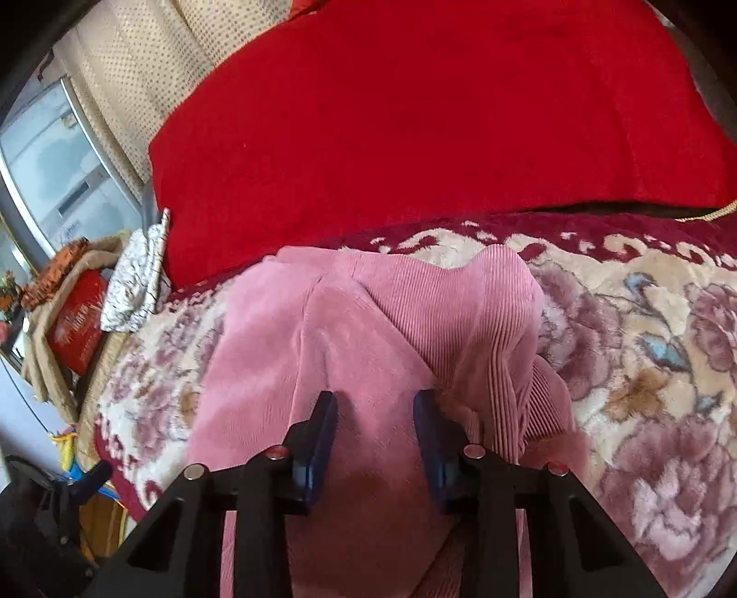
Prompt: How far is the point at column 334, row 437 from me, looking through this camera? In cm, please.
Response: The point at column 334, row 437 sits about 9.6 centimetres away.

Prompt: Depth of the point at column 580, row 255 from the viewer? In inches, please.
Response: That's 7.9 inches.

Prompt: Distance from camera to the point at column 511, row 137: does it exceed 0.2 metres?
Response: Yes

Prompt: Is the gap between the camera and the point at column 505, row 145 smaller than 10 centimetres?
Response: No

